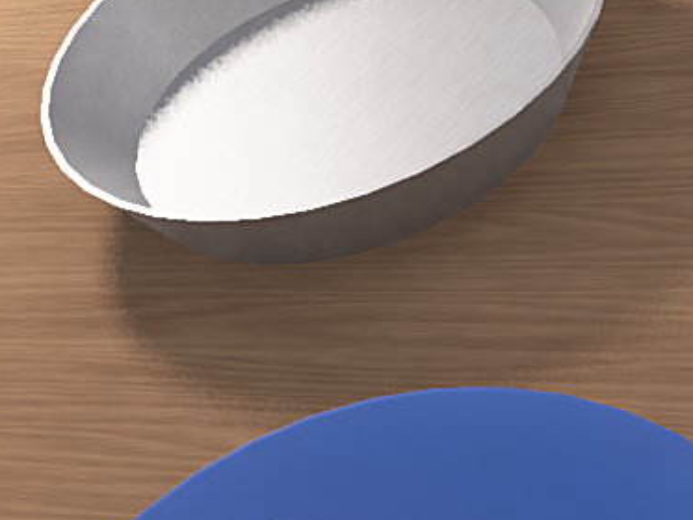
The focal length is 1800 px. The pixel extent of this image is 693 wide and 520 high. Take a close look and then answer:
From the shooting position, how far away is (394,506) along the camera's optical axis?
0.577 m

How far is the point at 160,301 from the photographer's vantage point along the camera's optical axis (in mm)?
702

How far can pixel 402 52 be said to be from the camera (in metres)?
0.774

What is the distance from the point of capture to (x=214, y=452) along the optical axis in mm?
632

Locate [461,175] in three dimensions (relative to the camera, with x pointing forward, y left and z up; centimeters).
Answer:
(66.3, -4.2, 3.1)

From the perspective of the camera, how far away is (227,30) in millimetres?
827

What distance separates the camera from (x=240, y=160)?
0.750 meters

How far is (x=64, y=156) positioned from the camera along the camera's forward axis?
71.6 centimetres

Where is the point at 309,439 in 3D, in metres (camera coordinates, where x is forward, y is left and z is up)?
(0.595, 0.012, -0.059)

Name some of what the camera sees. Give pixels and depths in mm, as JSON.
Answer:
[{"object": "pan", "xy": [333, 58], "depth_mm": 786}]

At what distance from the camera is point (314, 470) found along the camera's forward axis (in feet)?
1.933

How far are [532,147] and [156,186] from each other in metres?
0.161
